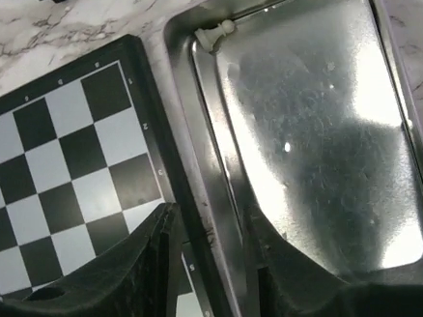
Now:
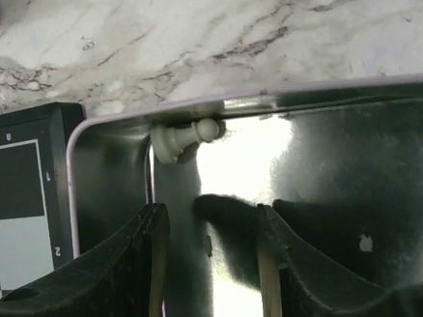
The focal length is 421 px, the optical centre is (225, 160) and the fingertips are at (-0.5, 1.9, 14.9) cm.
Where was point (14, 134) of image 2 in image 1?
[101, 61]
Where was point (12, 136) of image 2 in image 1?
[99, 63]
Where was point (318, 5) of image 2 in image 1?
out of view
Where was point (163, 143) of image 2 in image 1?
[204, 36]
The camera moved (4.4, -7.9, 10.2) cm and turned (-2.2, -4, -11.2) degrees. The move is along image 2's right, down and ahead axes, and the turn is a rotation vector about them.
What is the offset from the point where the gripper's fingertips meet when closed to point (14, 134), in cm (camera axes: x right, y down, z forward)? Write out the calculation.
Same point in image 1: (101, 61)
Lens distortion: small
Corrected for the turn = (101, 61) rotated by (2.2, 4, 11.2) degrees = (154, 26)
Disparity in x = 154 - 14 = 140 px
Pixels from centre = 154 - 225 = -71 px
Depth = (focal length * move right - pixels from centre * move ahead) / disparity = (421 * 4.4 - (-71) * 10.2) / 140 = (1852.4 - (-724.2)) / 140 = 2576.6 / 140 = 18.4 cm
Right of the camera = (x - centre x) * depth / focal length = (14 - 225) * 18.4 / 421 = -9.2 cm
Down from the camera = (y - centre y) * depth / focal length = (134 - 160) * 18.4 / 421 = -1.1 cm
Offset = (right, down, depth) - fingertips = (-9.2, -1.1, 18.4) - (-0.5, 1.9, 14.9) = (-8.7, -3.0, 3.5) cm
Would the fingertips close on that exact spot? no
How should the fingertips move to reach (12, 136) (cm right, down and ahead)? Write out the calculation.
Same point in image 1: (99, 63)
Lens distortion: small
Corrected for the turn = (99, 63) rotated by (2.2, 4, 11.2) degrees = (152, 28)
Disparity in x = 152 - 12 = 140 px
Pixels from centre = 152 - 225 = -73 px
Depth = (focal length * move right - pixels from centre * move ahead) / disparity = (421 * 4.4 - (-73) * 10.2) / 140 = (1852.4 - (-744.6)) / 140 = 2597 / 140 = 18.6 cm
Right of the camera = (x - centre x) * depth / focal length = (12 - 225) * 18.6 / 421 = -9.4 cm
Down from the camera = (y - centre y) * depth / focal length = (136 - 160) * 18.6 / 421 = -1.1 cm
Offset = (right, down, depth) - fingertips = (-9.4, -1.1, 18.6) - (-0.5, 1.9, 14.9) = (-8.9, -3.0, 3.7) cm
Would the fingertips close on that exact spot? no
